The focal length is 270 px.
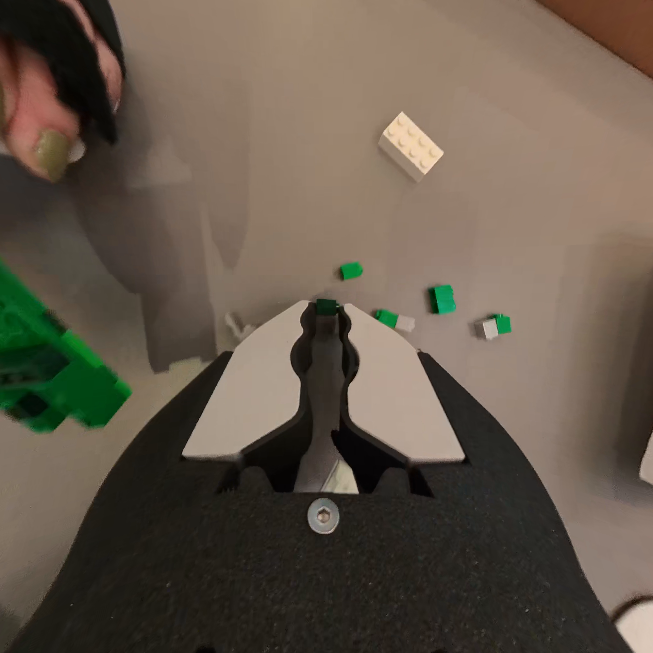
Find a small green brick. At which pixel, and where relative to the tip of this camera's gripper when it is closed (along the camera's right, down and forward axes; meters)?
(325, 306), offset (-0.001, 0.000, -0.005)

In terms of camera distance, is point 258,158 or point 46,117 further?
point 258,158

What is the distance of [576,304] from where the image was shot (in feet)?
0.554

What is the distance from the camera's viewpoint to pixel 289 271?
0.155 m

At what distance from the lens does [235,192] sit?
15.2cm

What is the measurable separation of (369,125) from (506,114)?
0.084 meters

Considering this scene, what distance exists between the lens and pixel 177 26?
147mm

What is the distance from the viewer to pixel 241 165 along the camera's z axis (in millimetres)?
152

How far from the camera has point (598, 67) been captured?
0.544 ft

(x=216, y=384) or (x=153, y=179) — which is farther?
(x=153, y=179)

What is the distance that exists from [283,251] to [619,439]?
23.9 cm

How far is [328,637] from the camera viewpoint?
37 millimetres

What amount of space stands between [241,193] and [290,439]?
0.137m

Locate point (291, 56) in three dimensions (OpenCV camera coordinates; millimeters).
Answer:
(-19, -150, 152)

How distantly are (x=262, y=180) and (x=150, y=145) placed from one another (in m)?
0.061

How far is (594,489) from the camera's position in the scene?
173 mm

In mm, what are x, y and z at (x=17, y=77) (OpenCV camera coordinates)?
(-80, -64, 71)
